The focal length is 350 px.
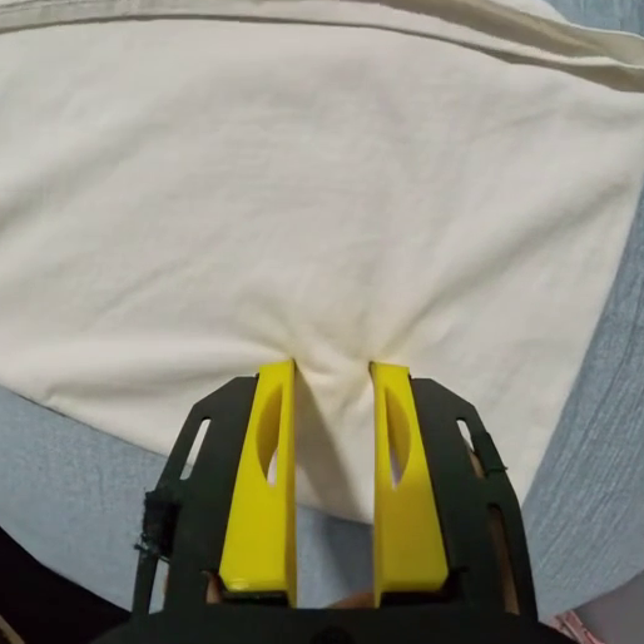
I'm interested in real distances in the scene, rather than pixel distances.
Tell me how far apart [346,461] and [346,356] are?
6.6cm

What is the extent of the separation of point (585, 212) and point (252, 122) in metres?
0.193

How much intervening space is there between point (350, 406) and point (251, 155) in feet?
0.488

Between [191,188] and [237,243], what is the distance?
0.043 meters

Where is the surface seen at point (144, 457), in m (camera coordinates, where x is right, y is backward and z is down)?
(-0.125, -0.213, 0.089)

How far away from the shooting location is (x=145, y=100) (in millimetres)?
180

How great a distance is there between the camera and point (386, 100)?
0.553 feet

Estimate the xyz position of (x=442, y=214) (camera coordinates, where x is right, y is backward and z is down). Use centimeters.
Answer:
(6.2, -17.4, -5.8)

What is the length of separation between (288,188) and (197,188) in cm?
5.2

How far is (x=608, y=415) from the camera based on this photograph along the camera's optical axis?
0.611ft

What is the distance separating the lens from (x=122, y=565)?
0.763 ft

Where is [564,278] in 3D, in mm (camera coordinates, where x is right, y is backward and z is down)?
(138, -172, -30)

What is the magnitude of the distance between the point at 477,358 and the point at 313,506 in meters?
0.138

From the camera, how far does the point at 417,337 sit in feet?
0.609

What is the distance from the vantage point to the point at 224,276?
0.624 feet

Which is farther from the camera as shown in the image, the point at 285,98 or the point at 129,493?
the point at 129,493

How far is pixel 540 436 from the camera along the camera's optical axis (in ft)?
0.613

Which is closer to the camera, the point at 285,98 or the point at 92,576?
the point at 285,98

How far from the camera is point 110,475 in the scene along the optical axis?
218 millimetres

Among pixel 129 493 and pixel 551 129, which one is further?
pixel 129 493

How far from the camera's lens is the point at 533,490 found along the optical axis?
0.647 feet
